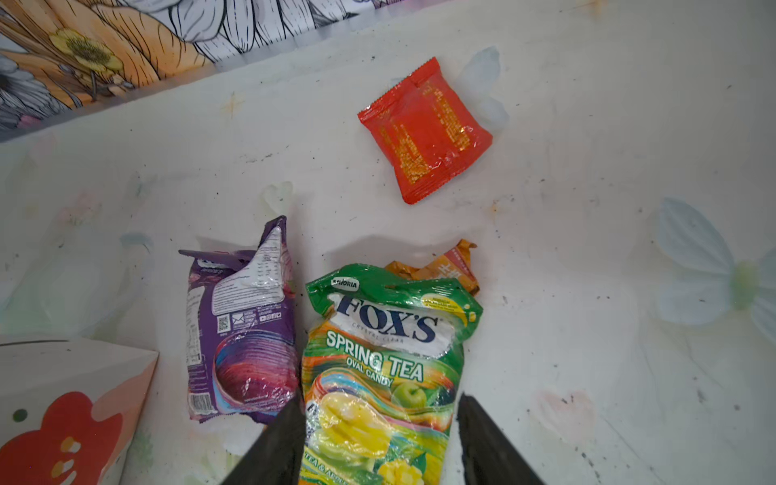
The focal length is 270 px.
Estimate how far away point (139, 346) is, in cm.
28.6
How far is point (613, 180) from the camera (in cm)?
20.9
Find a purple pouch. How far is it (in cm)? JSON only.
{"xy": [241, 352], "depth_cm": 20.4}
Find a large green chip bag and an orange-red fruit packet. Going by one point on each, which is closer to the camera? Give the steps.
Large green chip bag: at (384, 352), depth ≈ 17.9 cm
Orange-red fruit packet: at (432, 140), depth ≈ 23.1 cm
Depths: 17.9 < 23.1
Answer: large green chip bag
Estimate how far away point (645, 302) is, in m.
0.189
